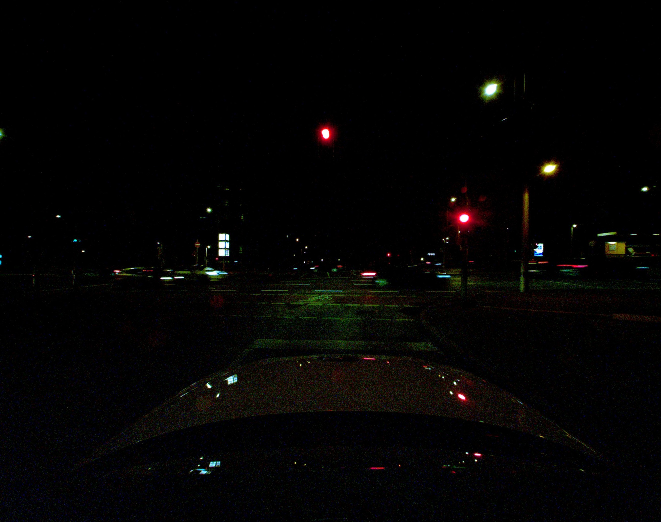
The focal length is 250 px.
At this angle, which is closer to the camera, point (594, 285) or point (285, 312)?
point (285, 312)

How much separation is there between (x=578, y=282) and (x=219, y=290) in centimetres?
2144

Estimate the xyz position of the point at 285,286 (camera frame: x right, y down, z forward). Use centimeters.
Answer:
(-289, 161, 1589)

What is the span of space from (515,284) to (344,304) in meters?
12.4

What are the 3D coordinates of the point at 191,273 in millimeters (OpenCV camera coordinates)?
(-10721, 918, 19378)

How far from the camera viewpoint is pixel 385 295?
11547mm

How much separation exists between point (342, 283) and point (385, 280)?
12.8 feet

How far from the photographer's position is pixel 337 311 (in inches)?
306

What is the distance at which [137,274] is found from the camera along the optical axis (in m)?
16.4

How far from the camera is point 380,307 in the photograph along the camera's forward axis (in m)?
8.52

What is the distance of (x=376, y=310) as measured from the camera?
313 inches

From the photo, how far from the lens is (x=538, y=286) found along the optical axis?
1399 centimetres

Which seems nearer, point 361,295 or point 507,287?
point 361,295

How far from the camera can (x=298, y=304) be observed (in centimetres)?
911

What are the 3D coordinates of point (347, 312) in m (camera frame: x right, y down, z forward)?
(0.53, 1.56, 7.61)

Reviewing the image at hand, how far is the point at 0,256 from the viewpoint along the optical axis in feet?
185

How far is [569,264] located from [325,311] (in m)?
19.3

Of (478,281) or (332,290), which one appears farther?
(478,281)

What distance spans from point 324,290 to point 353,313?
6357 millimetres

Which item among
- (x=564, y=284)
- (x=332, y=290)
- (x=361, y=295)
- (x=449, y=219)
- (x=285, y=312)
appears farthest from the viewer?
(x=449, y=219)

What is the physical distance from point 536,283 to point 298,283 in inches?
604

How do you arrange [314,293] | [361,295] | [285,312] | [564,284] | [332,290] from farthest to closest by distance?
[564,284] > [332,290] > [314,293] > [361,295] > [285,312]

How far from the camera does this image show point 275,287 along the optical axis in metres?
15.6
